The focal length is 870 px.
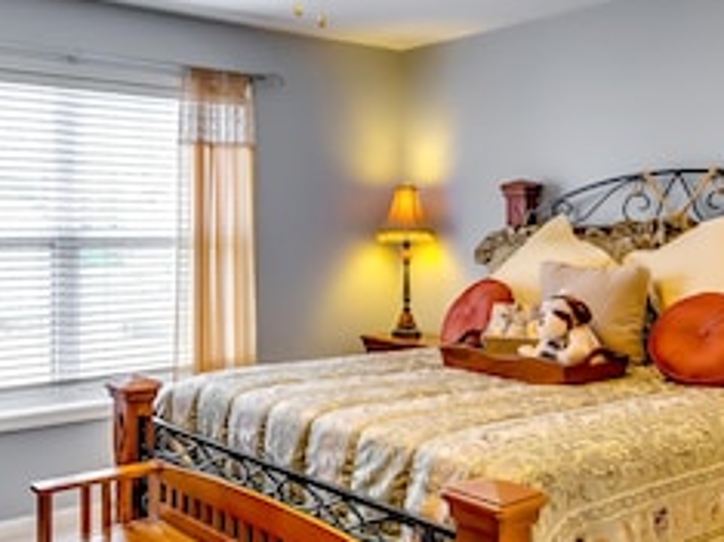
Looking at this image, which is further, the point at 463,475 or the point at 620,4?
the point at 620,4

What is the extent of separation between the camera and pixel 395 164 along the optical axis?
5.45 meters

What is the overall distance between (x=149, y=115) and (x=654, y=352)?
258 cm

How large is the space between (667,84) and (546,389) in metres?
1.89

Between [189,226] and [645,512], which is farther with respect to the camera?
[189,226]

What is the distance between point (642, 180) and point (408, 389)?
2.01 metres

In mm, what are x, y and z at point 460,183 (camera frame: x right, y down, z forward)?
(538, -519, 5168)

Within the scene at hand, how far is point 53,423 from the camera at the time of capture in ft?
13.0

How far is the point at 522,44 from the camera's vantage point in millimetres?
4829

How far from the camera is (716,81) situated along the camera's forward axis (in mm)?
4111

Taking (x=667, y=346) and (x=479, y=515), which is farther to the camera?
(x=667, y=346)

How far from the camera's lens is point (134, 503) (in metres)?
3.05

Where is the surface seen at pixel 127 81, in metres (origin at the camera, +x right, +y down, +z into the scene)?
(-1.18, -0.94, 4.15)

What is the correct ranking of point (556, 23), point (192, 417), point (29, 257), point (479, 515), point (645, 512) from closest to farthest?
1. point (479, 515)
2. point (645, 512)
3. point (192, 417)
4. point (29, 257)
5. point (556, 23)

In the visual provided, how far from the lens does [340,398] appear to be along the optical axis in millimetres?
2720

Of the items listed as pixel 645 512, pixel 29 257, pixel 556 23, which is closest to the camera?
pixel 645 512

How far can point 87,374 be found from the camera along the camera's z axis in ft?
13.6

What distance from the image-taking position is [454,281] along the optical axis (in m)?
5.26

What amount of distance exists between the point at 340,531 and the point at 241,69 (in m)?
2.97

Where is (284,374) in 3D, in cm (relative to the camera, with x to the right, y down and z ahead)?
(-30, 37, 314)

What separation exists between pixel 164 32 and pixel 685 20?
8.09 feet

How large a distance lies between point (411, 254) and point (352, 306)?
50cm

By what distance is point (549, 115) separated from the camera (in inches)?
186
